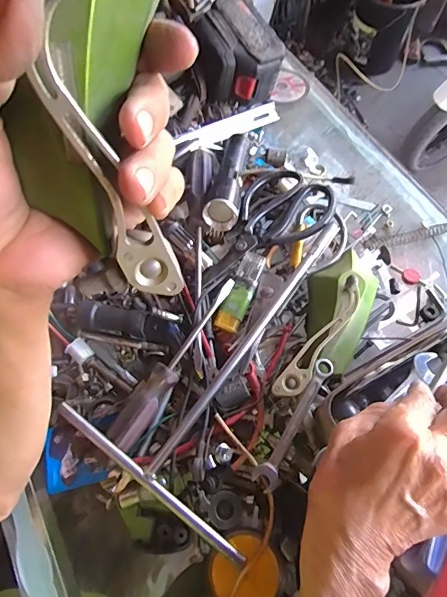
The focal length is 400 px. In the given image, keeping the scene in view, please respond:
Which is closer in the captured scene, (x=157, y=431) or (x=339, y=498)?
(x=339, y=498)

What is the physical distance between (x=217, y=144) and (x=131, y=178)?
1.263ft

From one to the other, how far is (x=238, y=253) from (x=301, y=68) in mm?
364

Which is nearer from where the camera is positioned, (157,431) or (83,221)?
(83,221)

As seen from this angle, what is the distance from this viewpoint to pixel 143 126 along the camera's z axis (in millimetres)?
153

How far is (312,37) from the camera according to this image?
2.078 metres

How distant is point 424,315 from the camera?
409 mm

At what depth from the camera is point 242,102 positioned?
53.5cm

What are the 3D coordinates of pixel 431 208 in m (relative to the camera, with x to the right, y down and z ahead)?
(0.245, -0.106, 0.475)

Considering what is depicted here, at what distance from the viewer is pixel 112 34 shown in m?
0.147

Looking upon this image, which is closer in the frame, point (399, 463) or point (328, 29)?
point (399, 463)

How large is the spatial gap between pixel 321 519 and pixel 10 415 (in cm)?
19.7

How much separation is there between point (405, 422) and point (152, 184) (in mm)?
196

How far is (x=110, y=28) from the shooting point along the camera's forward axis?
145mm

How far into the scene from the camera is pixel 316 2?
2035mm

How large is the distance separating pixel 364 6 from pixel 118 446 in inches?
92.03

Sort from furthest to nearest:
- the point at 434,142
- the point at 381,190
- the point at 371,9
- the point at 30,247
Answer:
the point at 371,9, the point at 434,142, the point at 381,190, the point at 30,247

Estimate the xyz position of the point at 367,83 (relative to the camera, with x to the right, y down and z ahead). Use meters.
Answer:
(0.715, -1.064, 2.001)

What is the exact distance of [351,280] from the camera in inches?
13.98

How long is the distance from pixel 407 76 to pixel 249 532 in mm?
2429

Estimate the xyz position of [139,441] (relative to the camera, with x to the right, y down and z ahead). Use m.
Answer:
(-0.072, 0.122, 0.343)

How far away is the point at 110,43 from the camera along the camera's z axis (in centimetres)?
14.8

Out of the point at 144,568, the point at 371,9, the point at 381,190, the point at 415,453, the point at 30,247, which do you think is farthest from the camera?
the point at 371,9
